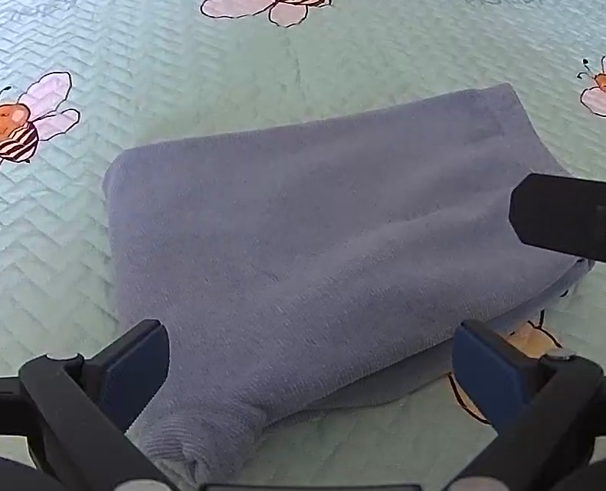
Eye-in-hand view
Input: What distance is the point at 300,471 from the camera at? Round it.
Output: about 25 centimeters
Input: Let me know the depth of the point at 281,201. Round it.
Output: about 31 centimeters
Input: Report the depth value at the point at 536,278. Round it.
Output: about 28 centimeters
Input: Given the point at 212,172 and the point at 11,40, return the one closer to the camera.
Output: the point at 212,172
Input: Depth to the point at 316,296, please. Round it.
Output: about 25 centimeters
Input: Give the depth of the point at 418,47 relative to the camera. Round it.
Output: about 52 centimeters
